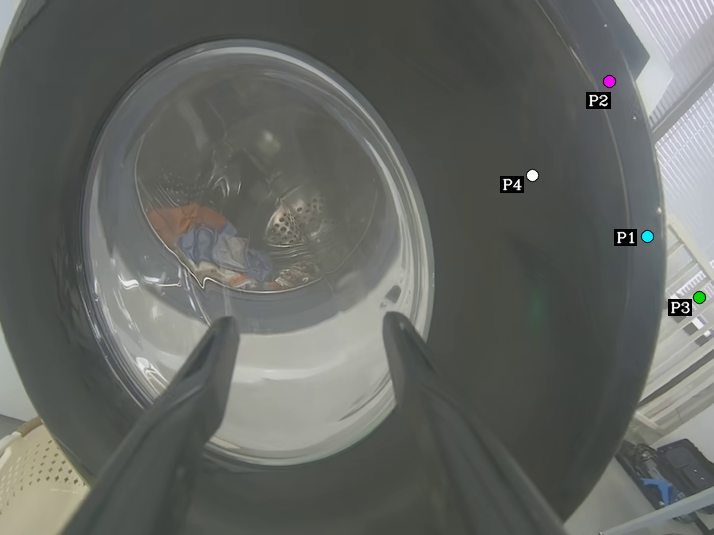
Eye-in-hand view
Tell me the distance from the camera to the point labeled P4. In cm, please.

15.7 centimeters

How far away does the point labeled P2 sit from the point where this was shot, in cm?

14.0 centimeters

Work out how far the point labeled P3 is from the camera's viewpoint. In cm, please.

144.5 centimeters

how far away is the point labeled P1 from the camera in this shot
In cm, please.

14.7 centimeters

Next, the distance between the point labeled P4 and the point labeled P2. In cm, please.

4.2 centimeters

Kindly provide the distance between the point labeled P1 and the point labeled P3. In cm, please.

176.5 centimeters

